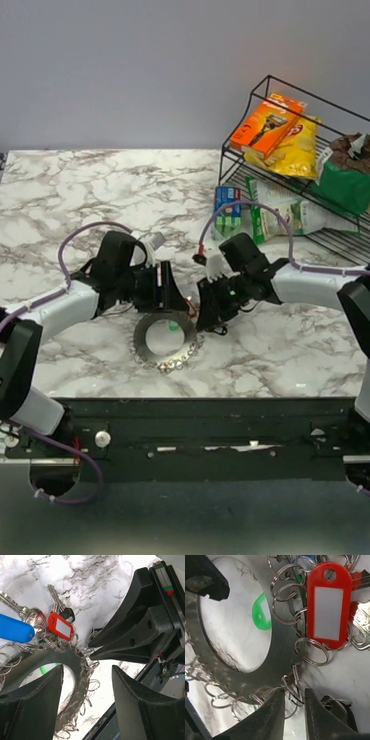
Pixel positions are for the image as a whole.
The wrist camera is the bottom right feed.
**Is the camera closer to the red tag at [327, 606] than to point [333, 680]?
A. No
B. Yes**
B

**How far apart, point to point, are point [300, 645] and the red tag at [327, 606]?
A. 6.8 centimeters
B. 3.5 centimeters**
B

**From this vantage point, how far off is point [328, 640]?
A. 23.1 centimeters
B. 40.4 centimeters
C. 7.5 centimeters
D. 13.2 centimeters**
D

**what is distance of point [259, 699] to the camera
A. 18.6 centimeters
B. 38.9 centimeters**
A

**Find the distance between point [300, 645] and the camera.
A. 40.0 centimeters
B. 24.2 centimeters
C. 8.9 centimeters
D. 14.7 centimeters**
D

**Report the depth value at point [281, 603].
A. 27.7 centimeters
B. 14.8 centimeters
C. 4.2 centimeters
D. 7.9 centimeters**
B

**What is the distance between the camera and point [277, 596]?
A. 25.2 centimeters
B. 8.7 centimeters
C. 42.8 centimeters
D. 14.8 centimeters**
D

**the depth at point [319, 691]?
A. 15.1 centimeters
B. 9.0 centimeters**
A

